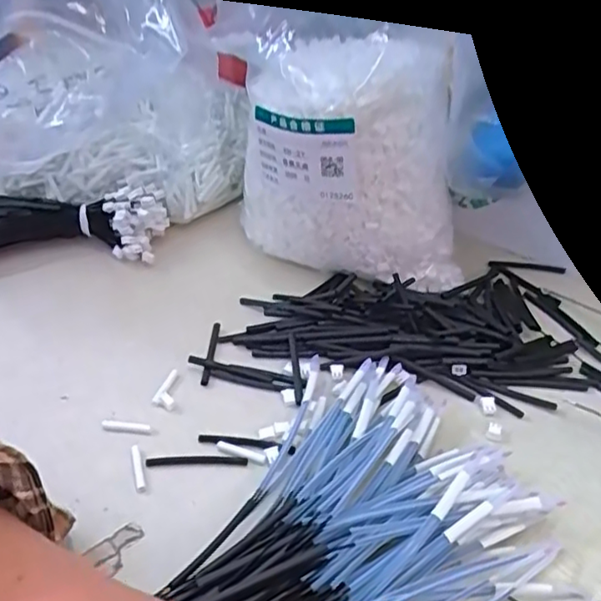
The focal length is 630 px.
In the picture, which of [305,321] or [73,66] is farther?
[73,66]

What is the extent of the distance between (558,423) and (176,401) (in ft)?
0.66

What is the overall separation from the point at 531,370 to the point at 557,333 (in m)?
0.06

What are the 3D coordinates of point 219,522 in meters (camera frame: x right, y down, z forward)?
(-0.034, 0.095, 0.269)

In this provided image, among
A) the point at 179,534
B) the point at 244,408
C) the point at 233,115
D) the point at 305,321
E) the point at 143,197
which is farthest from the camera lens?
the point at 233,115

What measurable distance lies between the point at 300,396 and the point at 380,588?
0.12m

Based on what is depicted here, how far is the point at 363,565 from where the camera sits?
9.53 inches

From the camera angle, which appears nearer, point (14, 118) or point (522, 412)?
point (522, 412)

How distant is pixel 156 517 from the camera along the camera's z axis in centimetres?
28.3

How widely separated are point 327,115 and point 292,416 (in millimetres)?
165

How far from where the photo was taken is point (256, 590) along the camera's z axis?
0.756ft

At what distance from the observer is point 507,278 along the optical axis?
42.1cm

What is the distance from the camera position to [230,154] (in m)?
0.50

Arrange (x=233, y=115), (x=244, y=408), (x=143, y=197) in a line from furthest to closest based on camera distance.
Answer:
(x=233, y=115) → (x=143, y=197) → (x=244, y=408)

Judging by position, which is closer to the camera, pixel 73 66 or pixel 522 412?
pixel 522 412

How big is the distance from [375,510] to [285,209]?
20.1 centimetres

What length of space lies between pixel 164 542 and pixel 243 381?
0.10 metres

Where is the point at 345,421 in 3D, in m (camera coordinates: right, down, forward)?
(0.022, 0.060, 0.313)

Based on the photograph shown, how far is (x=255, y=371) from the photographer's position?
1.165ft

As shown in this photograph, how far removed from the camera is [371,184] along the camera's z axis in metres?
0.37

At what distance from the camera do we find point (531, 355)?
353 mm

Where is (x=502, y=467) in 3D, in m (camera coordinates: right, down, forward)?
(0.096, 0.079, 0.300)

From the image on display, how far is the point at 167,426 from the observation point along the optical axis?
0.33 metres
